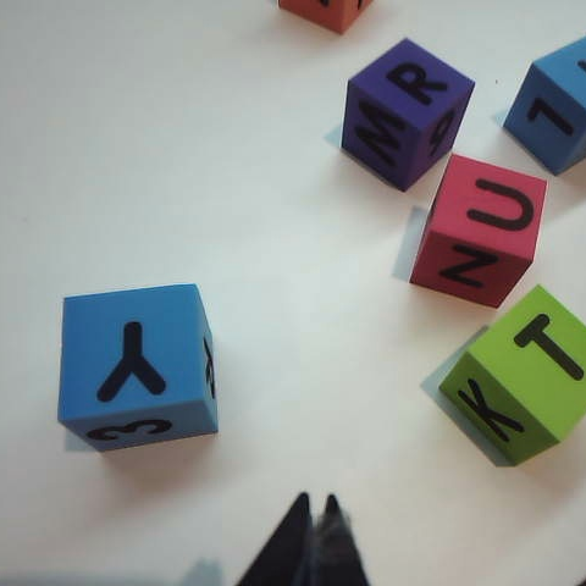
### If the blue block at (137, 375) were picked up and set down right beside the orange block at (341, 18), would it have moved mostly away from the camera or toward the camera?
Away from the camera

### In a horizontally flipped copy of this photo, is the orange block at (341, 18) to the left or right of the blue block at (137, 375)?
Left

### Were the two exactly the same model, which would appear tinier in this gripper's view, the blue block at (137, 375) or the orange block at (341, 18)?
The orange block

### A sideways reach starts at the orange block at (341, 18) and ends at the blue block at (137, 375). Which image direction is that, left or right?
Left

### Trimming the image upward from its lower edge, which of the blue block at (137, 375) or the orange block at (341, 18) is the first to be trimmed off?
The blue block

